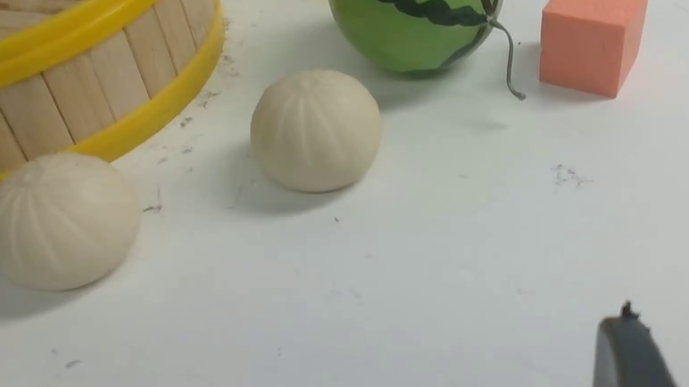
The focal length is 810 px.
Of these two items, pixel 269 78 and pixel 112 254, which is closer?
pixel 112 254

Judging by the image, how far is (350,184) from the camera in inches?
12.53

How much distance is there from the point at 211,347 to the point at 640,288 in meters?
0.143

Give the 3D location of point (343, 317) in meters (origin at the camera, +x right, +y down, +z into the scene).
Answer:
(0.000, 0.042, 0.271)

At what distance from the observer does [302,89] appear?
29.9 cm

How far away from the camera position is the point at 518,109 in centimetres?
33.7

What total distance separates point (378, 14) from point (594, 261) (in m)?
0.129

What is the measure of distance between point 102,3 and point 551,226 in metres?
0.188

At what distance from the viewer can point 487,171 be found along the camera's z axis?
312mm

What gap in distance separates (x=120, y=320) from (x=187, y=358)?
0.104 ft

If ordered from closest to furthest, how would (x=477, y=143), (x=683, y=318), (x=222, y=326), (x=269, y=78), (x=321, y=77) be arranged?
(x=683, y=318), (x=222, y=326), (x=321, y=77), (x=477, y=143), (x=269, y=78)

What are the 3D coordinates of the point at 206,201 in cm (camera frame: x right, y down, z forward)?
(-5.4, 0.3, 32.2)

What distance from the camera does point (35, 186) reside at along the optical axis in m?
0.282

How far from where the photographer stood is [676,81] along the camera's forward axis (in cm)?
33.6

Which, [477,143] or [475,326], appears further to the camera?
[477,143]

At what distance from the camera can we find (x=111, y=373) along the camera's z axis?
269mm

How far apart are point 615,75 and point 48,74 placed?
0.726 ft

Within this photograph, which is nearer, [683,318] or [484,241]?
[683,318]

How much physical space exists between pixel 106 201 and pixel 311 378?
96 millimetres

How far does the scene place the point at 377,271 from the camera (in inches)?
11.16

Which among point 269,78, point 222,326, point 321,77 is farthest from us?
point 269,78

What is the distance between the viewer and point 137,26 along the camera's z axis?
328 mm

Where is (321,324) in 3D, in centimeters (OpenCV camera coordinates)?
(-0.7, 4.3, 27.1)
